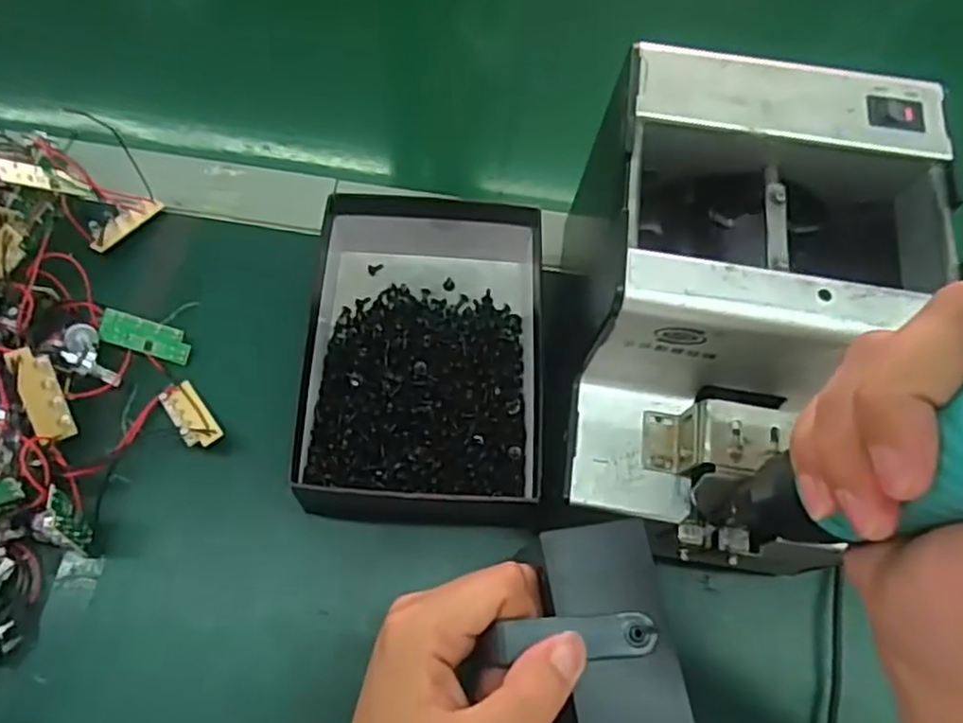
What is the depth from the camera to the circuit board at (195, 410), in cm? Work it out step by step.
Opposite edges: (170, 386), (210, 446)
Actual size parallel to the image plane ≈ 3.7 cm
Apparent size = √((210 − 170)² + (446 − 386)²) = 72 px
Focal length ≈ 710 px
Depth = focal length × actual size ÷ apparent size = 710 × 3.7 ÷ 72 = 36.5 cm
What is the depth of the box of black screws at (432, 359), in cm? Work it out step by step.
Opposite edges: (415, 197), (415, 523)
Actual size parallel to the image plane ≈ 16.9 cm
Apparent size = 523 − 197 = 326 px
Depth = focal length × actual size ÷ apparent size = 710 × 16.9 ÷ 326 = 36.8 cm
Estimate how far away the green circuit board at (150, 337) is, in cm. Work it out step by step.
Opposite edges: (99, 322), (191, 350)
Actual size parallel to the image plane ≈ 5.2 cm
Apparent size = √((191 − 99)² + (350 − 322)²) = 96 px
Depth = focal length × actual size ÷ apparent size = 710 × 5.2 ÷ 96 = 38.5 cm
